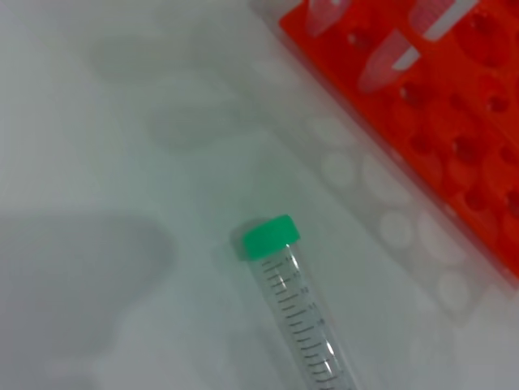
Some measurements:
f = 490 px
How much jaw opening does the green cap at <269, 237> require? Roughly 0.011 m.
